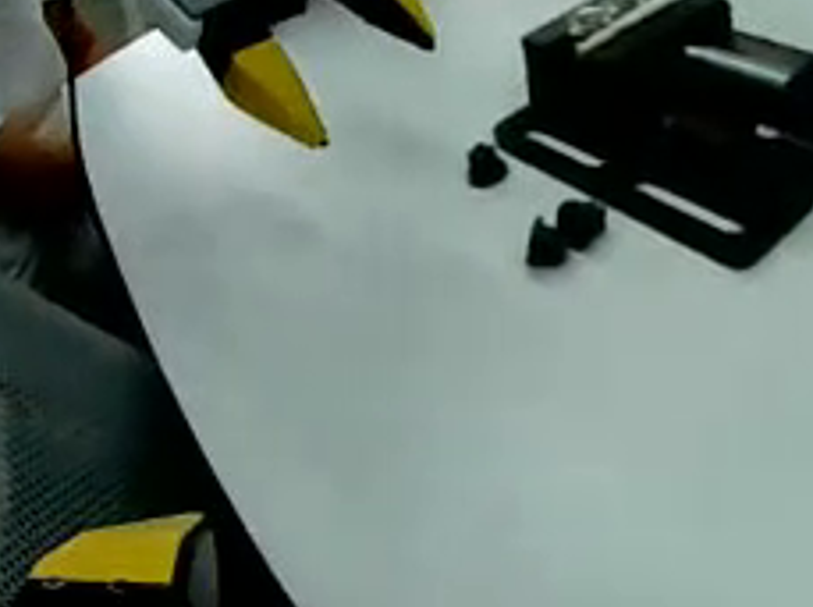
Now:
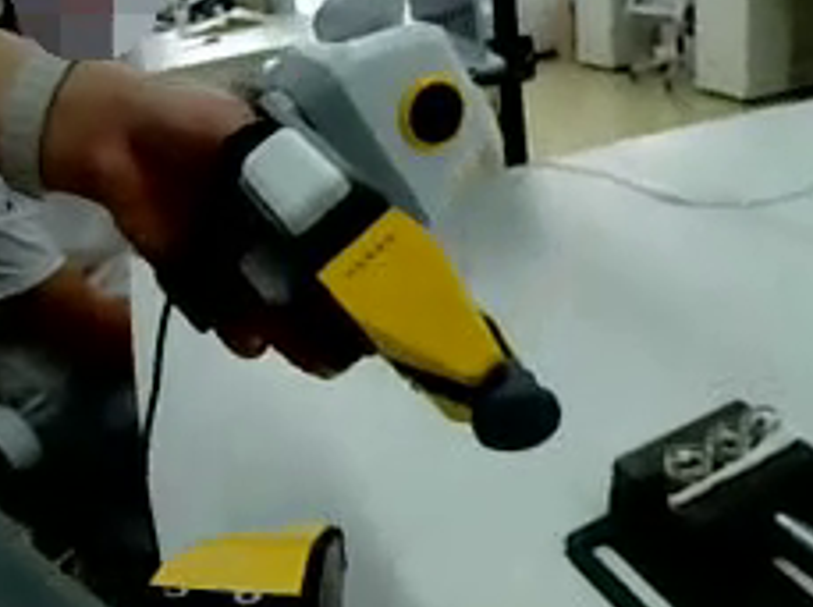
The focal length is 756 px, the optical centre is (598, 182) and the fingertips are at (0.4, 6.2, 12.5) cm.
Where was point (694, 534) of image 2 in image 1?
[607, 73]
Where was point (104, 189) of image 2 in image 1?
out of view
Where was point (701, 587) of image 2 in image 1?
[626, 129]
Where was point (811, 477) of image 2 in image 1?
[715, 20]
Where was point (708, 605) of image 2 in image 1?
[637, 147]
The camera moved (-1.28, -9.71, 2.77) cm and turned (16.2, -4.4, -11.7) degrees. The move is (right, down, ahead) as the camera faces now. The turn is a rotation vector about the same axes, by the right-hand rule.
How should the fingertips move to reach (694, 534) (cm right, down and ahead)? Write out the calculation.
Same point in image 1: (607, 73)
Lens distortion: too large to triangulate
Depth ≈ 27.9 cm
Right of the camera ≈ 3.8 cm
Down from the camera ≈ 14.1 cm
Offset = (right, down, depth) - fingertips = (3.8, 14.1, 27.9) - (0.4, 6.2, 12.5) = (3.4, 7.9, 15.4) cm
Is that point where the fingertips would close? no
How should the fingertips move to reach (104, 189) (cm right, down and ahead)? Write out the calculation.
Same point in image 1: out of view, so can't triangulate
Depth ≈ 24.9 cm
Right of the camera ≈ -19.2 cm
Down from the camera ≈ 0.3 cm
Offset = (right, down, depth) - fingertips = (-19.2, 0.3, 24.9) - (0.4, 6.2, 12.5) = (-19.6, -5.9, 12.4) cm
Is that point where the fingertips would close? no
